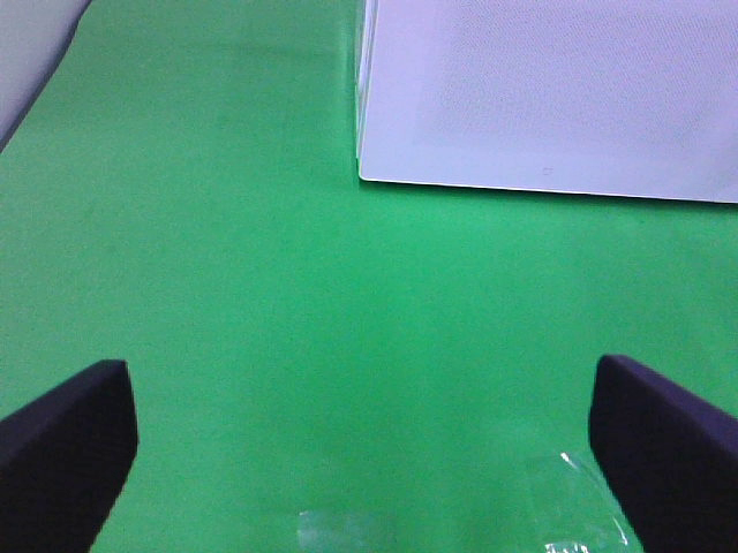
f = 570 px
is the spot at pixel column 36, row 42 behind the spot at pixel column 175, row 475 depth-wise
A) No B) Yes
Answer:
B)
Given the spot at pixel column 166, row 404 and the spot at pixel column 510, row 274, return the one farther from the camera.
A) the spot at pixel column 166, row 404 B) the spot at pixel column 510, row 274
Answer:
B)
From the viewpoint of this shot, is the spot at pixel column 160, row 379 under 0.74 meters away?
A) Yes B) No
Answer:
A)
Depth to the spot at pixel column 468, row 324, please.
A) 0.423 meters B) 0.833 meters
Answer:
A)
